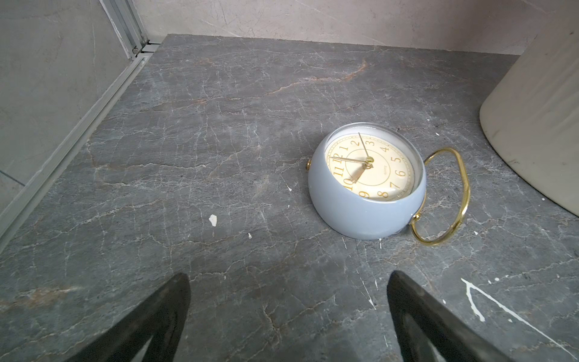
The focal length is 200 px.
The camera's distance to the clock located at [366, 182] comes out to one hundred forty-six millimetres.
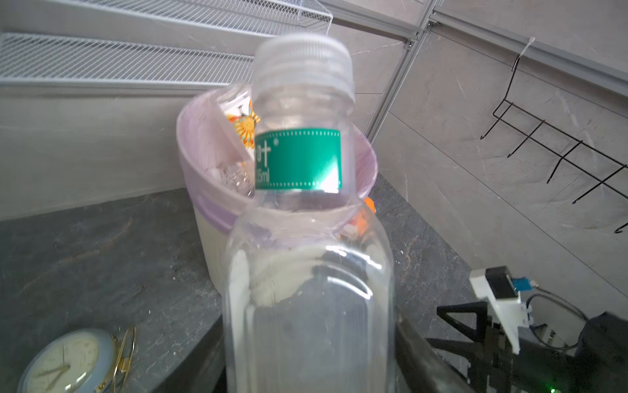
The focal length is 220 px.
The camera's distance to the bin located at [210, 251] comes out to three hundred twelve millimetres.
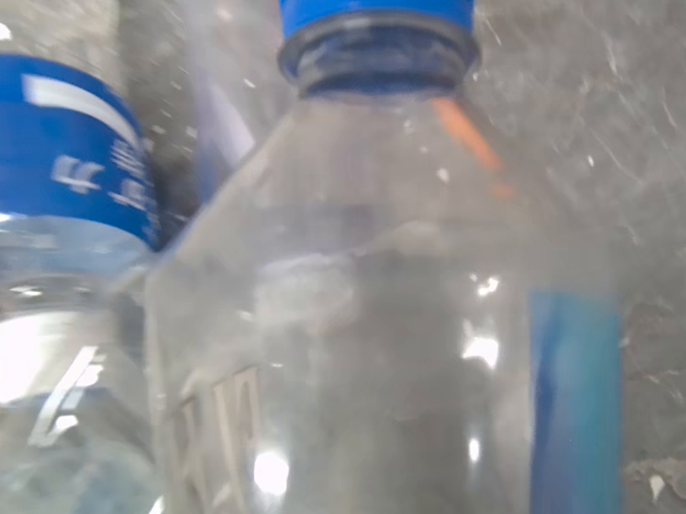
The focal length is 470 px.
The camera's distance to the point at [578, 152] comes out to one hundred sixty-seven millimetres.
